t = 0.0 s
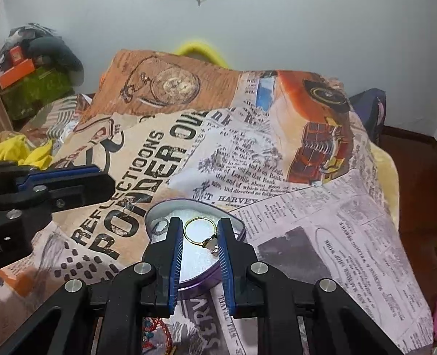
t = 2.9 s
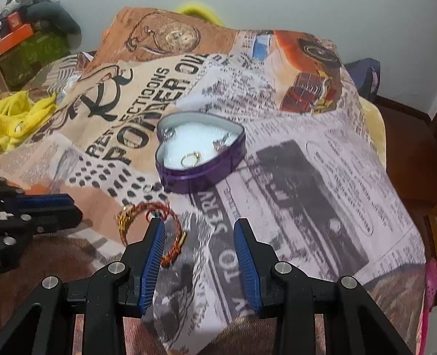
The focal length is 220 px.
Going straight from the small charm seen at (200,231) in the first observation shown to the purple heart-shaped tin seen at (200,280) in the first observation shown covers 54 mm.
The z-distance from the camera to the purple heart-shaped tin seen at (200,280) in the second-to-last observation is 169 mm.
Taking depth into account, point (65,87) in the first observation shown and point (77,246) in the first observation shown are 1686 mm apart.
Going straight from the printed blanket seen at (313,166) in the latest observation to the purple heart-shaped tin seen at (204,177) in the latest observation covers 123 mm.
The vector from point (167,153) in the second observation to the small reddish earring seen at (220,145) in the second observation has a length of 55 mm.
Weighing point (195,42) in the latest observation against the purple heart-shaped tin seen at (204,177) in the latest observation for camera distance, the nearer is the purple heart-shaped tin seen at (204,177) in the latest observation.
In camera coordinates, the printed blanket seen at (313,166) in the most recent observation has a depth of 236 mm.
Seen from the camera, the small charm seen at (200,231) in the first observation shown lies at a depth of 213 mm.
